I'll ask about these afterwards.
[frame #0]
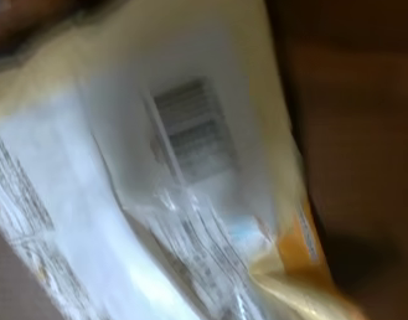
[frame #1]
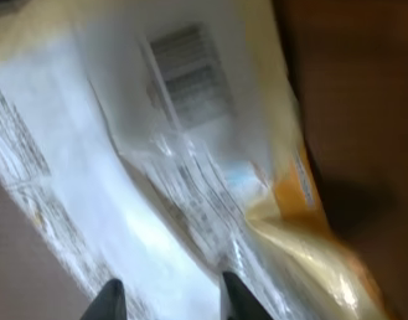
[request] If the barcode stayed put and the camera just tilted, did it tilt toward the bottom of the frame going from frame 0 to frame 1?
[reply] Yes.
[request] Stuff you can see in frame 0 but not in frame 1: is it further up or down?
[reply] Up.
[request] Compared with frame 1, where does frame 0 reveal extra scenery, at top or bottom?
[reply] Top.
